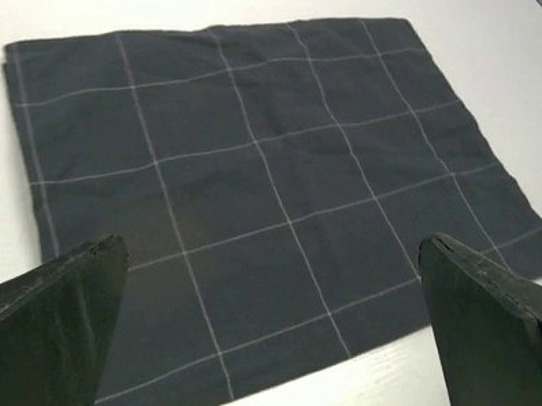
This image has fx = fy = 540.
Comparing the spot at pixel x=325, y=22 with the spot at pixel x=315, y=382, the nearer to the camera is the spot at pixel x=315, y=382.
The spot at pixel x=457, y=372 appears at a camera distance of 0.120 metres.
The camera is separated from the spot at pixel x=138, y=33 by 0.544 metres.
Of the spot at pixel x=493, y=81 and the spot at pixel x=49, y=331, the one nearer the lens is the spot at pixel x=49, y=331.
The camera sees the spot at pixel x=296, y=103 at a depth of 0.545 metres.
The segment joining the spot at pixel x=138, y=33 and the spot at pixel x=296, y=103 has a length of 0.175 metres.
The segment joining the spot at pixel x=325, y=22 and the spot at pixel x=457, y=372 has a length of 0.563 metres.
